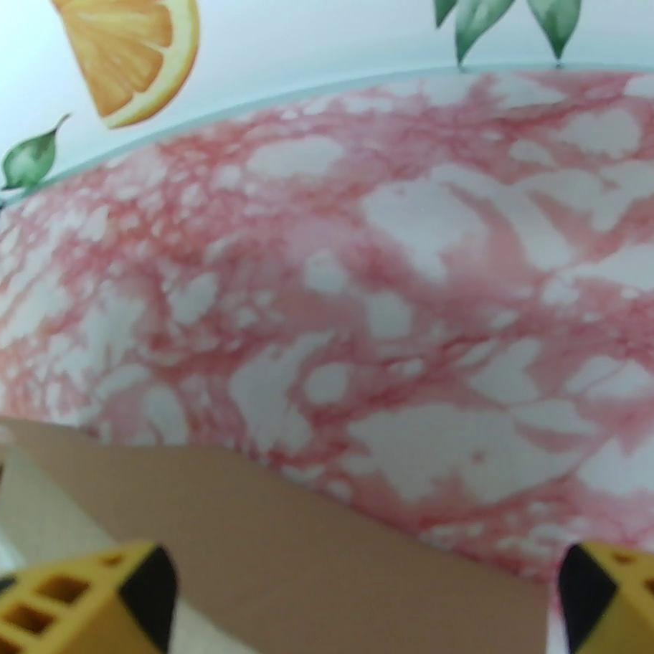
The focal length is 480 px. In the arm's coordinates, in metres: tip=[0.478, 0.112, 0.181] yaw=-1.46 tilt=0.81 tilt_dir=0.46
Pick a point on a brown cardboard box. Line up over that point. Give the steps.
Brown cardboard box: at (432, 641)
Where the gripper would land: (480, 511)
Gap right in the picture: about -0.002 m
Gap up in the picture: about -0.038 m
Picture right, in the arm's axes = (cos(yaw), sin(yaw)) = (cos(-1.46), sin(-1.46)) = (0.111, -0.994)
Picture up, in the arm's axes = (-sin(yaw), cos(yaw)) = (0.994, 0.111)
Move = gap right * picture right + gap up * picture up = -0.002 * (0.111, -0.994) + (-0.038) * (0.994, 0.111) = (-0.038, -0.002) m
Target = tip + move = (0.478, 0.112) + (-0.038, -0.002) = (0.440, 0.110) m
Distance to move = sqrt((-0.038)^2 + (-0.002)^2) = 0.038 m
Lined up before moving (within 0.02 m)? 0.038 >= 0.02, so no
